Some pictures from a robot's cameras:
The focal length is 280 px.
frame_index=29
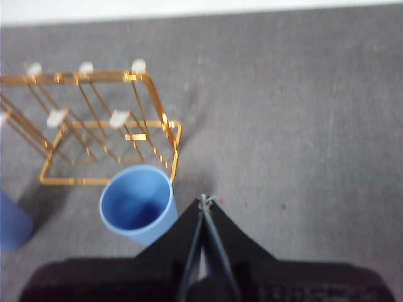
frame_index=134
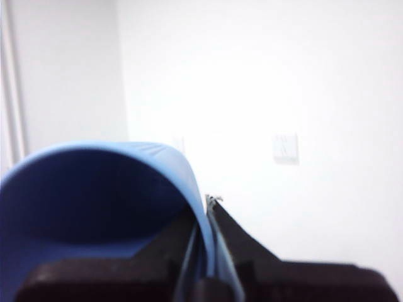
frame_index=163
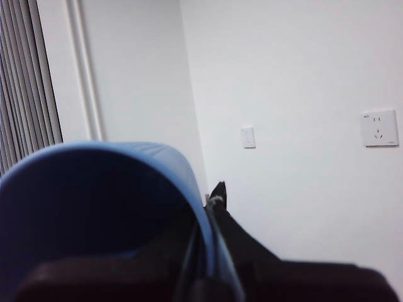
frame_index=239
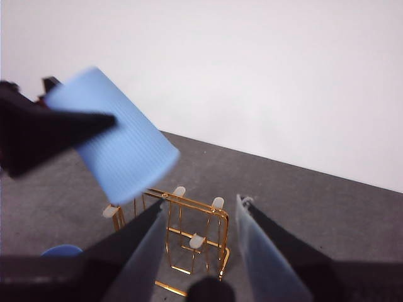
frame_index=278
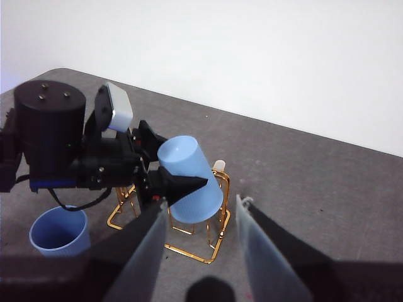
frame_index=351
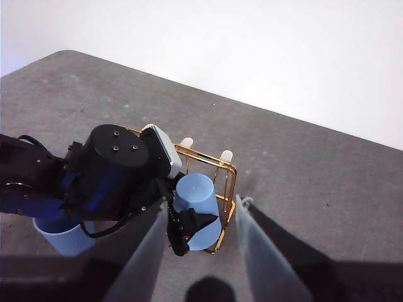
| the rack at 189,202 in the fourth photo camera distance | 480 millimetres |
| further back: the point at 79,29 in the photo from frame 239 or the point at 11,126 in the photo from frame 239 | The point at 79,29 in the photo from frame 239 |
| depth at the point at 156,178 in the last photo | 302 millimetres |
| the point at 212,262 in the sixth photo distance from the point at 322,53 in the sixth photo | 550 millimetres |
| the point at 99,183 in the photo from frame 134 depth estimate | 172 millimetres |
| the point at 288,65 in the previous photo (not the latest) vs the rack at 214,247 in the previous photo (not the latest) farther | The point at 288,65 in the previous photo (not the latest) |
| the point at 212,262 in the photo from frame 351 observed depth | 499 millimetres |
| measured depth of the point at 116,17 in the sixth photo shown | 868 millimetres |
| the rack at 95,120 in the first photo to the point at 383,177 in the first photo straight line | 494 millimetres |
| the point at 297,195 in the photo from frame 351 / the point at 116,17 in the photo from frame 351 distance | 733 millimetres |
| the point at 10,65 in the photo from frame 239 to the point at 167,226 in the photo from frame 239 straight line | 926 millimetres |
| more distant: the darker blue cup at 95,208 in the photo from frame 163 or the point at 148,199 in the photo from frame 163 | The point at 148,199 in the photo from frame 163 |
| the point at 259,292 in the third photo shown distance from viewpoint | 53 millimetres |
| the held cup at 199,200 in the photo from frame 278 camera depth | 386 millimetres |
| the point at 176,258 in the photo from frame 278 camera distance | 521 millimetres |
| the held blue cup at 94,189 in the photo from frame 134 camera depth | 168 millimetres |
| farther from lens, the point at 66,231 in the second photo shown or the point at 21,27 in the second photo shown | The point at 21,27 in the second photo shown |
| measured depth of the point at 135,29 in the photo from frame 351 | 866 millimetres |
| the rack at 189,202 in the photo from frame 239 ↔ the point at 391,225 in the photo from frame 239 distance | 522 millimetres |
